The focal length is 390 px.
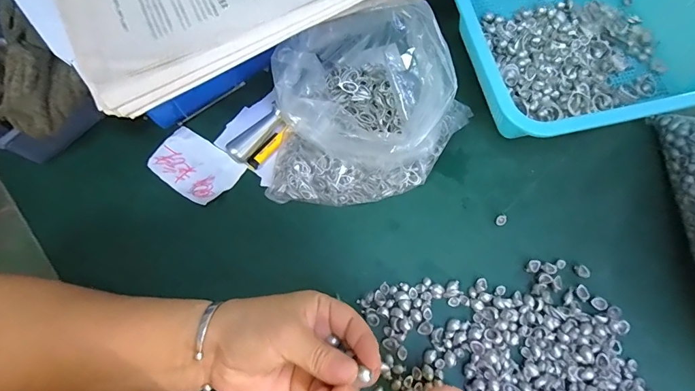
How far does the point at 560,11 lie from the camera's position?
1.340 feet

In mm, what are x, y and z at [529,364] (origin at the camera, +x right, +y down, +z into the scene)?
(150, 139, 313)

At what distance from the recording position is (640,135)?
14.99 inches

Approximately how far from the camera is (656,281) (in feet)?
1.12

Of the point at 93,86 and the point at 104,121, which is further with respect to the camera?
the point at 104,121

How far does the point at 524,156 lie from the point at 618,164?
0.09 metres

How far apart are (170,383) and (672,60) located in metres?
0.56

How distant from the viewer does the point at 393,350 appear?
31.7 cm

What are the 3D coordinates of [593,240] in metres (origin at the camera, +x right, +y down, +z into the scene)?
(0.230, 0.042, 0.350)

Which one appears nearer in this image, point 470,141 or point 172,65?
point 172,65

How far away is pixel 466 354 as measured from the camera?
1.040ft

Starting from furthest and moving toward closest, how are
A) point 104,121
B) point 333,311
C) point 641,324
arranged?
point 104,121
point 641,324
point 333,311

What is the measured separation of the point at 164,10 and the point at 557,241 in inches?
14.80

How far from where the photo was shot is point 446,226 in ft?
1.16

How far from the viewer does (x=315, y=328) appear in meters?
0.27

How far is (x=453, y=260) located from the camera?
1.127 ft

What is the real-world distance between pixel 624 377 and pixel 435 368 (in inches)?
6.25

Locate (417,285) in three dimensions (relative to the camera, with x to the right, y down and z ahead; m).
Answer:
(0.061, 0.078, 0.334)

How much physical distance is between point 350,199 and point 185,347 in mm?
172

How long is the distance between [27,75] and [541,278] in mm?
443

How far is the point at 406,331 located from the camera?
0.32 meters

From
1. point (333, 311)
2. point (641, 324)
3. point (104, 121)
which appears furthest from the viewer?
point (104, 121)
